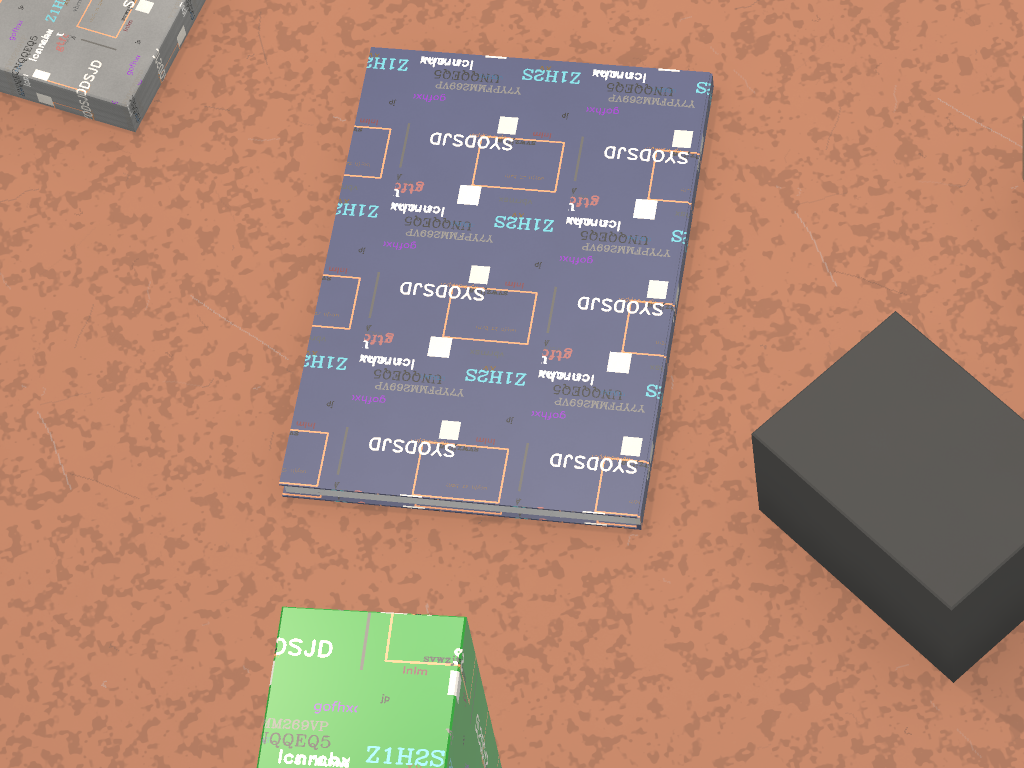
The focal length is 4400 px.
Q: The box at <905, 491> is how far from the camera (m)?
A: About 1.79 metres
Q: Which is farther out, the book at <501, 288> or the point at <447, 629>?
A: The book at <501, 288>
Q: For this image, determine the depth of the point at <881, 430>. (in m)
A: About 1.81 metres
